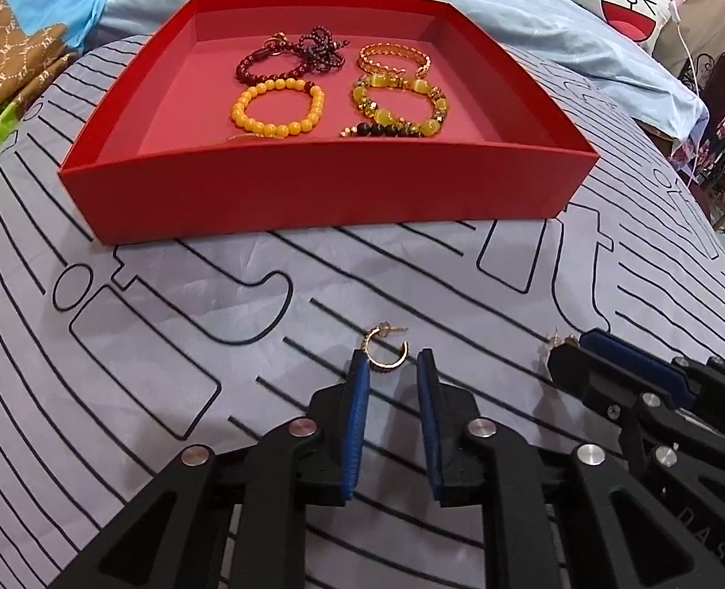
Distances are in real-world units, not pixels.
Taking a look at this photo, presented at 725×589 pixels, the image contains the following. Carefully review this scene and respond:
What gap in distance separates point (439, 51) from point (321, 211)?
244 mm

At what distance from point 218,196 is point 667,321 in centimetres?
24.6

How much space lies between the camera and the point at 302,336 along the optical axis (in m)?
0.134

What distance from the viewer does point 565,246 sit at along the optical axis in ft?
0.566

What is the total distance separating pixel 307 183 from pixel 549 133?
13.9 cm

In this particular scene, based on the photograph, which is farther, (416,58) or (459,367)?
(416,58)

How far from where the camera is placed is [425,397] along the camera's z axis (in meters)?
0.096

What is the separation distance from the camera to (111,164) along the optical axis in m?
0.099

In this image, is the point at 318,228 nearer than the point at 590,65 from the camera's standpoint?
Yes

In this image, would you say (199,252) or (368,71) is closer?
(199,252)

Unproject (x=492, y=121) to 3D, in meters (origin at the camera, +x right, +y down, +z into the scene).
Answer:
(0.090, -0.120, 0.217)

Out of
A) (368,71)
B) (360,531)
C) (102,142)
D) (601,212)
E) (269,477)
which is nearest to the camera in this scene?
(269,477)

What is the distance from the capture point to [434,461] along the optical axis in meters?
0.074

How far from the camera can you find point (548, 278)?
16.0 centimetres

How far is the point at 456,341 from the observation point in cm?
14.0

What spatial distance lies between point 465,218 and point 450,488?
13.0cm

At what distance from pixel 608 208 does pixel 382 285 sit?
17.3 centimetres

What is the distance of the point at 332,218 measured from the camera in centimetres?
15.1

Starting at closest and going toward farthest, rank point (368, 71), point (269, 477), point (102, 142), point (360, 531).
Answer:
point (269, 477)
point (360, 531)
point (102, 142)
point (368, 71)

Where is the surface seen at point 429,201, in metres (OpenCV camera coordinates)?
(0.029, -0.041, 0.150)

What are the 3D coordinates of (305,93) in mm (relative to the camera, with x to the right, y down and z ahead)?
(-41, -132, 209)

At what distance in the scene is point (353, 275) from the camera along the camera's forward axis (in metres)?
0.148

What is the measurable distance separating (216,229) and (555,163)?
0.153m
